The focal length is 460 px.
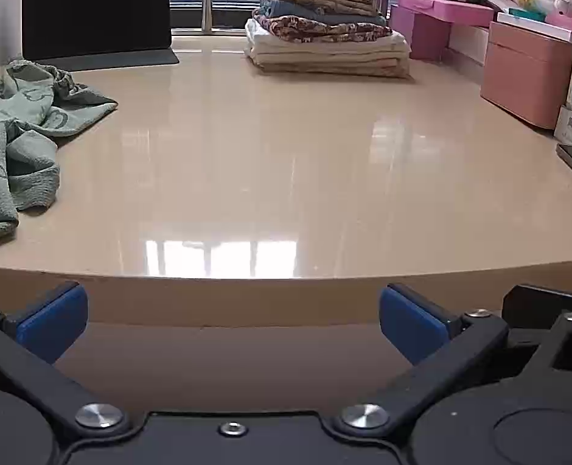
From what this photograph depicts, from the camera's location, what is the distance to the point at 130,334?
0.899ft

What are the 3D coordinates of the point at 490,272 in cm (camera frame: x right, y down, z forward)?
(14.5, 3.1, 29.8)

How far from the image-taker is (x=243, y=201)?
351mm

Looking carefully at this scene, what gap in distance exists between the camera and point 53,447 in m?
0.051

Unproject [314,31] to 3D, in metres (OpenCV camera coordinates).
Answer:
(0.049, -0.305, 0.649)

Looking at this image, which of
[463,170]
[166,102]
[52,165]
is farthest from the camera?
[166,102]

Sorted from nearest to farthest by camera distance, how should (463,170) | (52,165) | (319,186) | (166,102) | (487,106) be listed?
(52,165) → (319,186) → (463,170) → (166,102) → (487,106)

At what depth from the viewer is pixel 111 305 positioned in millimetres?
268

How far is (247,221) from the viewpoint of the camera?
32.7 centimetres

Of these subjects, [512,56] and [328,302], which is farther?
[512,56]

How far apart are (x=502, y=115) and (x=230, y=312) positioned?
0.529m

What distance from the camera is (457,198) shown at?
38.1 centimetres

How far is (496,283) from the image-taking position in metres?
0.301

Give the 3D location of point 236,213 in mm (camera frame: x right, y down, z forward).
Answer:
(-36, -14, 334)

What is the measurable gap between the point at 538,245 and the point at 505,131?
27.5 centimetres

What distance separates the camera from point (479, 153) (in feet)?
1.538

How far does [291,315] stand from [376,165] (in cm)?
19.6

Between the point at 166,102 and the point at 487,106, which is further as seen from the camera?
the point at 487,106

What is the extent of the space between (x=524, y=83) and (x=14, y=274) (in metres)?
0.644

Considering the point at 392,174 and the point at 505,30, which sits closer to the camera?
the point at 392,174

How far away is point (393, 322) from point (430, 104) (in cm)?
54.1

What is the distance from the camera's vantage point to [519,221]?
13.97 inches

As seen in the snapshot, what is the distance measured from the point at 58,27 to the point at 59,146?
0.444 meters
